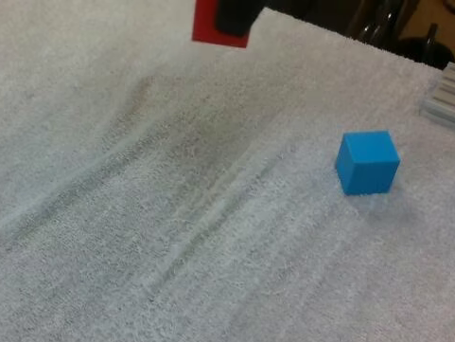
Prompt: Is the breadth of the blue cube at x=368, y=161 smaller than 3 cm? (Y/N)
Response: N

